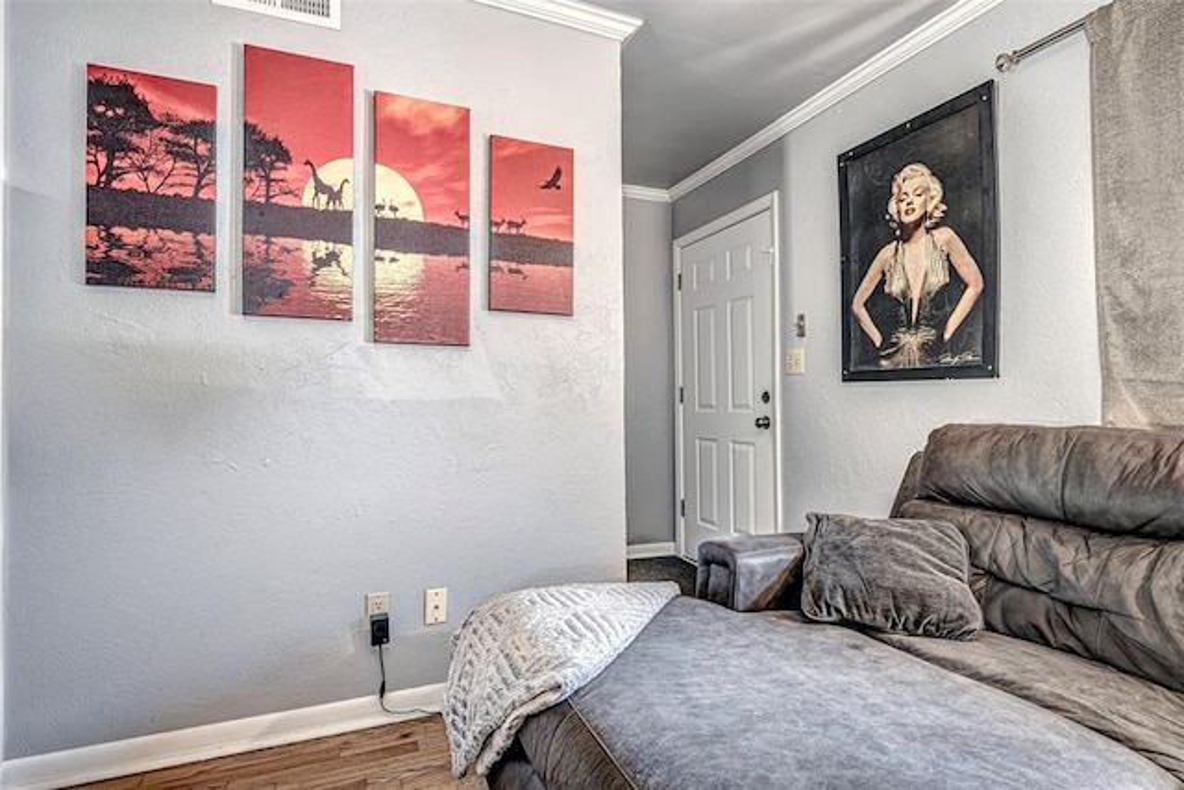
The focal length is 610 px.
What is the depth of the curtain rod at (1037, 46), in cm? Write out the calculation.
Endpoints: (995, 67), (1085, 22)
Real span: about 31.7 cm
Span in the image = sqrt((1085 - 995)^2 + (67 - 22)^2) = 101 px
Depth = focal length * real span / span in the image = 610 * 31.7 / 101 = 191.5 cm
